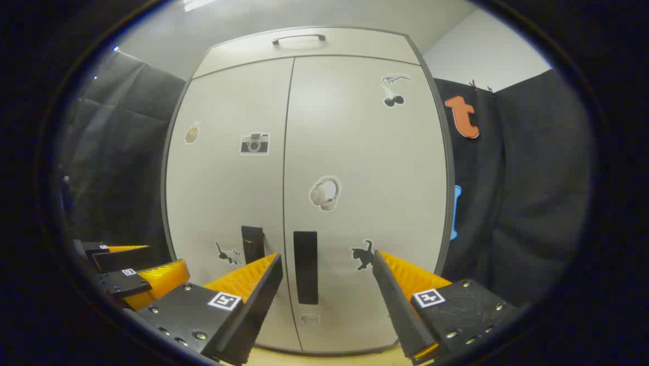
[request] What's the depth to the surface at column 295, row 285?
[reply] 8.9 in.
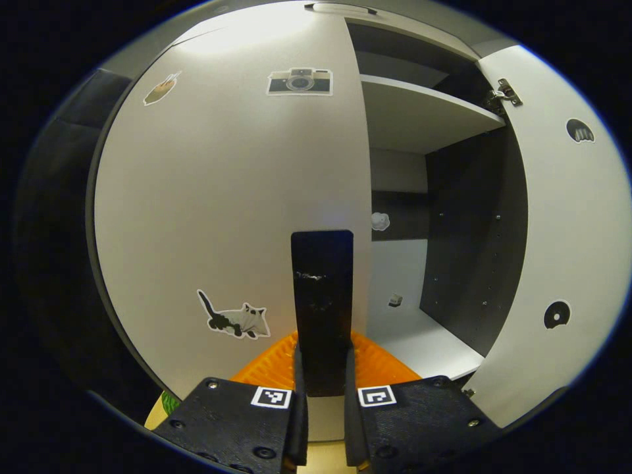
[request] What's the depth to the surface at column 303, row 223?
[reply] 5.2 in.
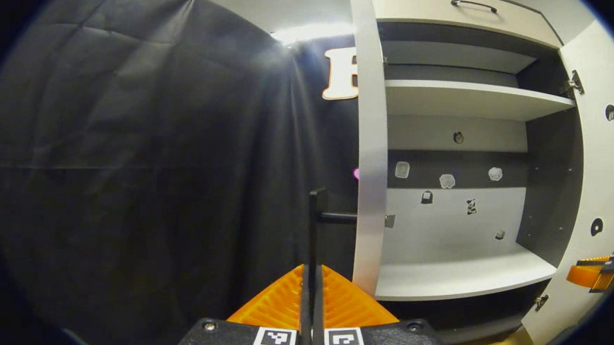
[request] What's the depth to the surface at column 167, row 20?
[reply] 16.6 in.
